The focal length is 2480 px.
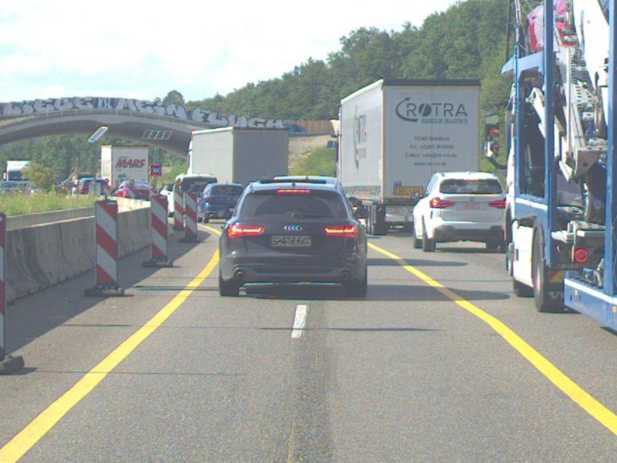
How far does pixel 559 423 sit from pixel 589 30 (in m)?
12.8

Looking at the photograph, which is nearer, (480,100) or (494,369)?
(494,369)

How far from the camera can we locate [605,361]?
2035cm

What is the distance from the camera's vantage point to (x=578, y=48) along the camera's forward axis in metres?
26.1

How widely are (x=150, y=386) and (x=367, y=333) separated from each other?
6.04m

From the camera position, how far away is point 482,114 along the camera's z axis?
63.7 metres

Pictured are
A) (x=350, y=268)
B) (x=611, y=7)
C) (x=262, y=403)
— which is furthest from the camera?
(x=350, y=268)

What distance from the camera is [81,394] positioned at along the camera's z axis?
16777mm

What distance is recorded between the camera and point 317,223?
98.4ft

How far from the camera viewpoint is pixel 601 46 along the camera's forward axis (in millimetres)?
26803

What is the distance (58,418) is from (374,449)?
93.6 inches

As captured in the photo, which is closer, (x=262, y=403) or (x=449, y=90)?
(x=262, y=403)

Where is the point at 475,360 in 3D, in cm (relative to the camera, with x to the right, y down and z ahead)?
(136, 105, 2029)

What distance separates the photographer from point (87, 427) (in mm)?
14797

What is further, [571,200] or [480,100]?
[480,100]

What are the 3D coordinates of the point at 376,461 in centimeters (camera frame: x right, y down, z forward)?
(36, 121, 1317)

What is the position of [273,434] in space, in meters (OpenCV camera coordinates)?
(-0.21, 1.18, 14.52)

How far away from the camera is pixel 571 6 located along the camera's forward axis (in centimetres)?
2609

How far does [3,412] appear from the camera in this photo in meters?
15.7

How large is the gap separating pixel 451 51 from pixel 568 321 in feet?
126

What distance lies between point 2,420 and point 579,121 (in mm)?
12062

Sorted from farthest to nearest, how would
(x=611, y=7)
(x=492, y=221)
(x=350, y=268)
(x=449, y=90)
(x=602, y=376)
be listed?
(x=449, y=90), (x=492, y=221), (x=350, y=268), (x=611, y=7), (x=602, y=376)

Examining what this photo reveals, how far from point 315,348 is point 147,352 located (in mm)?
1521
